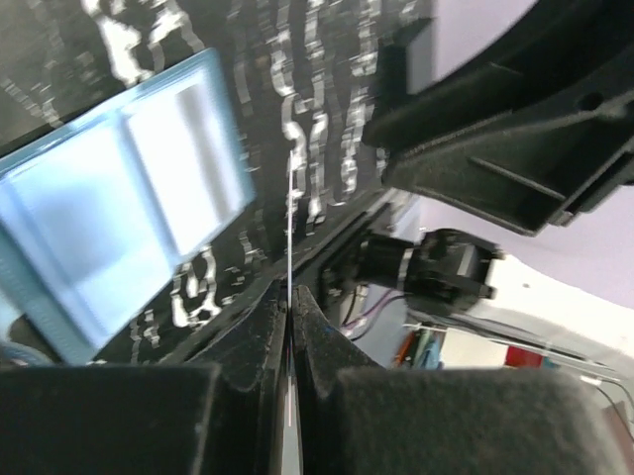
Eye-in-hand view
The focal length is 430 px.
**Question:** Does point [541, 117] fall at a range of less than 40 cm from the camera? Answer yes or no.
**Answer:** Yes.

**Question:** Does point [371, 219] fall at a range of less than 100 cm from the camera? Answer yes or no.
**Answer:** Yes.

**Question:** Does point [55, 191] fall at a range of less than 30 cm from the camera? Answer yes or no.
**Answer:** Yes.

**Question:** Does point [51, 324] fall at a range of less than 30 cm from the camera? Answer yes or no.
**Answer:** Yes.

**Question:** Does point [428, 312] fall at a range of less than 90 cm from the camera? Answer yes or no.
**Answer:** Yes.

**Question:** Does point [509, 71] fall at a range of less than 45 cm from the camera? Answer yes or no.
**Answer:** Yes.

